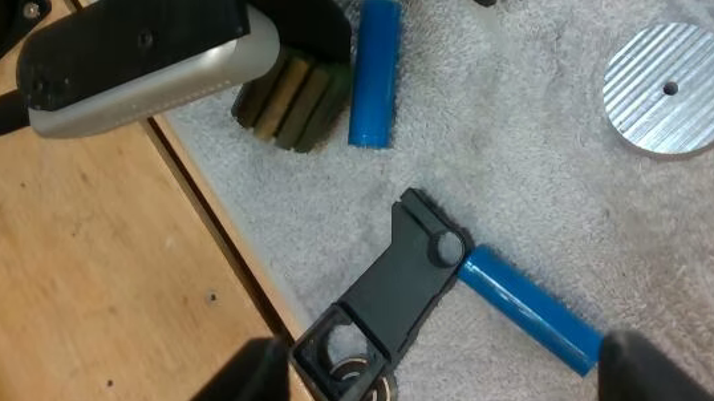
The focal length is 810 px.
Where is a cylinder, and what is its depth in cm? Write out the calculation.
Position in the image: (376, 72)
Edges: (369, 146), (382, 0)
Apparent size = √((382 − 369)² + (146 − 0)²) = 147 px
Physical size ≈ 6.4 cm
Depth = focal length × physical size ÷ apparent size = 810 × 6.4 ÷ 147 = 35.3 cm
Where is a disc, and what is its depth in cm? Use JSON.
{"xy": [670, 89], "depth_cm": 30.3}
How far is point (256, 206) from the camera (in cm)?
38.0
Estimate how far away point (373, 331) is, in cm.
34.6
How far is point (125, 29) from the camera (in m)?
0.220
